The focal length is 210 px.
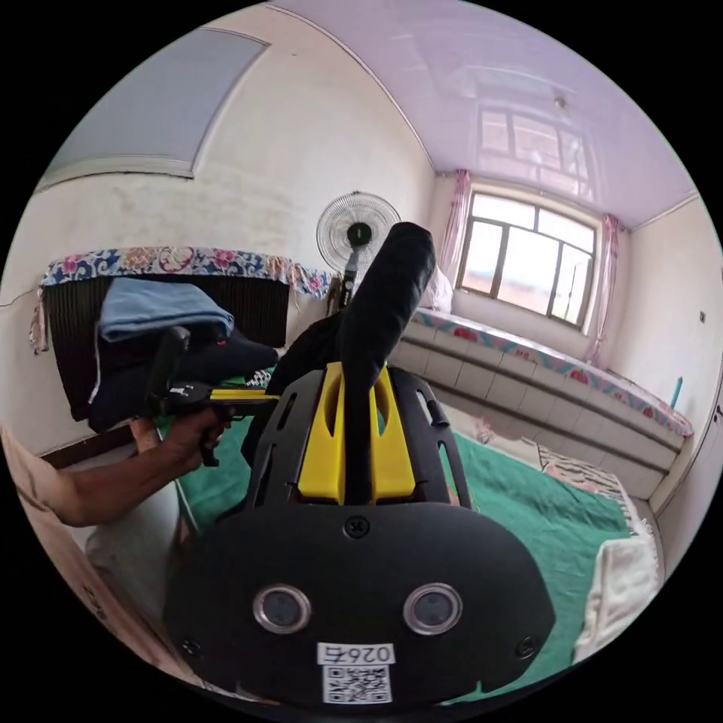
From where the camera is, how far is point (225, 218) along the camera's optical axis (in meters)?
0.866

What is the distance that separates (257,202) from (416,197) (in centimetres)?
232.8

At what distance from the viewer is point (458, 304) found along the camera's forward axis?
3027 mm

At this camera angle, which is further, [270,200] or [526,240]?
[526,240]

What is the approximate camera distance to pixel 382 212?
3.313ft

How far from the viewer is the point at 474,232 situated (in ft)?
8.942

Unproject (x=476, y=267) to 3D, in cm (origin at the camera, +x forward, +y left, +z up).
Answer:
(286.4, -178.2, 155.8)

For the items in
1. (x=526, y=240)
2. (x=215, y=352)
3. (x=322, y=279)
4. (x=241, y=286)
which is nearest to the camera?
(x=215, y=352)

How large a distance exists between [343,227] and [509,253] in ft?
9.600

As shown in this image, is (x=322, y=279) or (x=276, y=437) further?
(x=322, y=279)

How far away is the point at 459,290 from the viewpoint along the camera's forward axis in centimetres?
299.1

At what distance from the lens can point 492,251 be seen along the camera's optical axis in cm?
266.7

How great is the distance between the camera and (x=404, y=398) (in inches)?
3.55

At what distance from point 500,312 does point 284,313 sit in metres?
2.981

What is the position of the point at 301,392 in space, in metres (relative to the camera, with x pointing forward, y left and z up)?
(0.094, 0.028, -0.011)

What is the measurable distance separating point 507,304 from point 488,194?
6.103 feet

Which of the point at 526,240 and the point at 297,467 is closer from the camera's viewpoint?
the point at 297,467

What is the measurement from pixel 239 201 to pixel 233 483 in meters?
1.371

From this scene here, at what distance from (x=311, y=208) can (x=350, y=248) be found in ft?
1.909

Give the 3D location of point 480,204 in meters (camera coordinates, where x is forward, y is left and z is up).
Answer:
(2.518, -1.899, 2.615)

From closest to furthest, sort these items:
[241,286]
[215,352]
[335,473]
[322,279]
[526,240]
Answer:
[335,473], [215,352], [241,286], [322,279], [526,240]

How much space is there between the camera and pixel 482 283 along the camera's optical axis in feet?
9.417

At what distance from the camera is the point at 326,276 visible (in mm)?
1517
